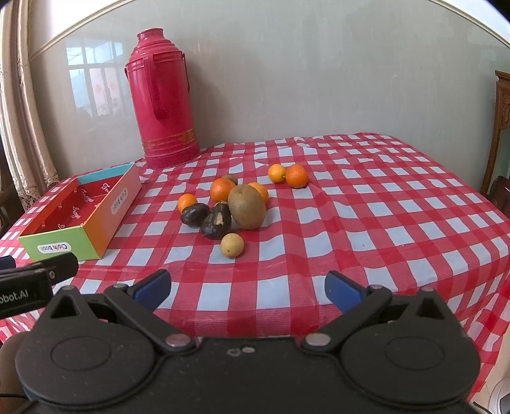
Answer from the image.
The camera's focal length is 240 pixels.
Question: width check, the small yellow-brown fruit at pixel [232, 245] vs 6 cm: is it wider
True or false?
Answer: False

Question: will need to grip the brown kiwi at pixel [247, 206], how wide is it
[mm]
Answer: 45 mm

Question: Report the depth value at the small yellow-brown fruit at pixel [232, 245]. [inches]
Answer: 9.8 in

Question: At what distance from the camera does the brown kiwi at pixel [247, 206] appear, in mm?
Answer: 271 mm

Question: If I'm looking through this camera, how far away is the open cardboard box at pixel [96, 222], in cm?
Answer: 27.6 cm

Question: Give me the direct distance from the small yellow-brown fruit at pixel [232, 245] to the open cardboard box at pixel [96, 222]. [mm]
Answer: 194 mm

